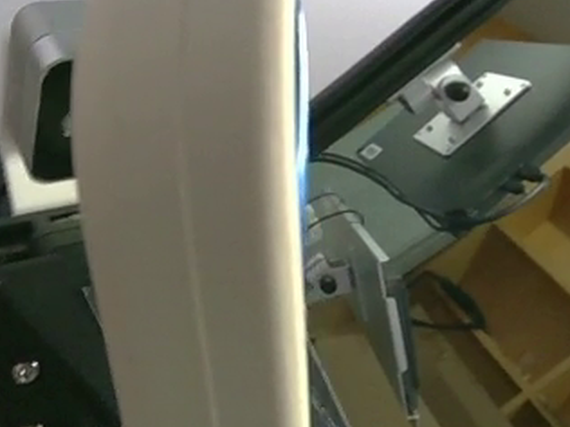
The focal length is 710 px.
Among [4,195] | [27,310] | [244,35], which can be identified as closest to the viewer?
[244,35]

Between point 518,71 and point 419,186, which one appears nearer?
point 419,186

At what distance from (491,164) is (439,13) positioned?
0.579ft

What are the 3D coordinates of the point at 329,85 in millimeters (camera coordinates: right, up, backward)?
(46, 137, -757)

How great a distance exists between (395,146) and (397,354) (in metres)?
0.247

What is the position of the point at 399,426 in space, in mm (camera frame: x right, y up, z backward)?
(541, -1018, -3501)

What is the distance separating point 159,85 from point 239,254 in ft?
0.044

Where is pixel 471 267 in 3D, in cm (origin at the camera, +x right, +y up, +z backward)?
(102.7, -29.6, -405.1)

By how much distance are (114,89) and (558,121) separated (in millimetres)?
679

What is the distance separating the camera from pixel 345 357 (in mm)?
3809

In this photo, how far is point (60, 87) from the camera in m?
0.173

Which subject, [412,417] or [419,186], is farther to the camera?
[412,417]

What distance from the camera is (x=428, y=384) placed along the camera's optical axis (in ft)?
11.907

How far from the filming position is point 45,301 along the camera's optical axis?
172 millimetres

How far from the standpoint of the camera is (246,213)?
0.051 meters

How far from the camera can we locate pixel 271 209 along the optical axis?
51mm

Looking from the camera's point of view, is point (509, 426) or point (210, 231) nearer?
point (210, 231)

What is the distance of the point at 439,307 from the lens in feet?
12.844

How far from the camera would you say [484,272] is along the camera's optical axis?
399.3cm

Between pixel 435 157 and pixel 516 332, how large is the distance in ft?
10.470

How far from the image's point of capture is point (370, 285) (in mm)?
805

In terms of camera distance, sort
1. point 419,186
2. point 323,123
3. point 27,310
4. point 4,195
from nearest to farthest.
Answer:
point 27,310, point 4,195, point 419,186, point 323,123

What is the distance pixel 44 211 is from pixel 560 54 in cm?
67.9
